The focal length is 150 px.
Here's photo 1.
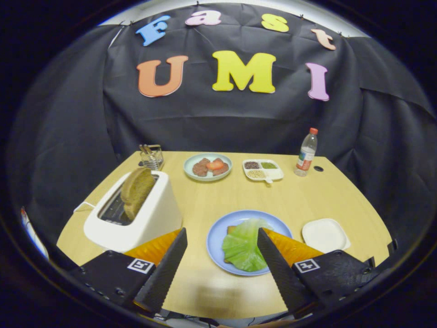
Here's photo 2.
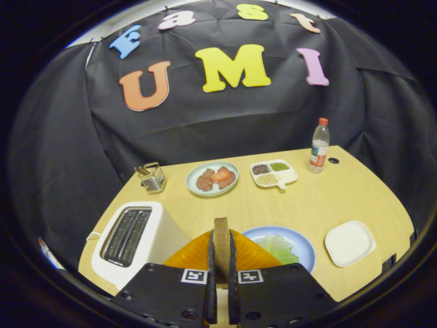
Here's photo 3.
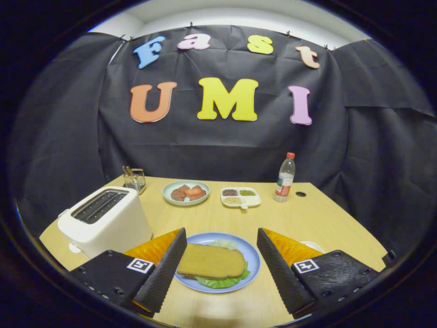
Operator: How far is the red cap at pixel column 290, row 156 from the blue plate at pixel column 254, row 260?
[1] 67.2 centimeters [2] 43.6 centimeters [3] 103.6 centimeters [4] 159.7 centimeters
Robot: 2
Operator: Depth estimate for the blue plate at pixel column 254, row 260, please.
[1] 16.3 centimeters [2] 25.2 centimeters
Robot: 2
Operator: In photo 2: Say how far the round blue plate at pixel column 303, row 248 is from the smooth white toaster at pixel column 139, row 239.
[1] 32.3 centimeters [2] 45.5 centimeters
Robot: 1
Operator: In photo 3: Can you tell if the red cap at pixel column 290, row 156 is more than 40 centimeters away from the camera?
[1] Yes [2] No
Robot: 1
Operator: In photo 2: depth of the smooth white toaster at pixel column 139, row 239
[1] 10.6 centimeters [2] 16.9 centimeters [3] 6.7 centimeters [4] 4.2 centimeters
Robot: 2
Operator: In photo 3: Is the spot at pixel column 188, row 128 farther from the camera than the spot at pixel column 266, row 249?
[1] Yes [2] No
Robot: 1
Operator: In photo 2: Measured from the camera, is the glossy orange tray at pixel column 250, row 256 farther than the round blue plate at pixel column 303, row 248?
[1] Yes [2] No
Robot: 2
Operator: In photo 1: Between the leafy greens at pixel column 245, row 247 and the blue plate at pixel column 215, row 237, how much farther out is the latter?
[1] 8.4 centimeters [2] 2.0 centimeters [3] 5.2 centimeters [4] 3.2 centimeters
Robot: 3
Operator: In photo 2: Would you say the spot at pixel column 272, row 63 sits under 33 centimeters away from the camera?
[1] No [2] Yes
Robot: 1
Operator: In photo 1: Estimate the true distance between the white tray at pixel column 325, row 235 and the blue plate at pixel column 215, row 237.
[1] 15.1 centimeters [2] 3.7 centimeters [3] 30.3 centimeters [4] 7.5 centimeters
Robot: 3
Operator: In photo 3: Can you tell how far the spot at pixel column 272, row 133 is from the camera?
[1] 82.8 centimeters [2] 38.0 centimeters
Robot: 1
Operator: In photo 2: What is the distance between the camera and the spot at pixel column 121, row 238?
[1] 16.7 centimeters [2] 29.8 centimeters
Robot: 1
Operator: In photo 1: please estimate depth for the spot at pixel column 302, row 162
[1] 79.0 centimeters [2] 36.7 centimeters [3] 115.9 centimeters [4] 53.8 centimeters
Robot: 4
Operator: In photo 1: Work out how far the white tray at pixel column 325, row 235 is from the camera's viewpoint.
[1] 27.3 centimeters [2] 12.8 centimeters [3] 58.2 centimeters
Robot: 1
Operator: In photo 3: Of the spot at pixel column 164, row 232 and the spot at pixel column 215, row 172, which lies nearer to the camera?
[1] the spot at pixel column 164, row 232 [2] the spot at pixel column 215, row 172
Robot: 1
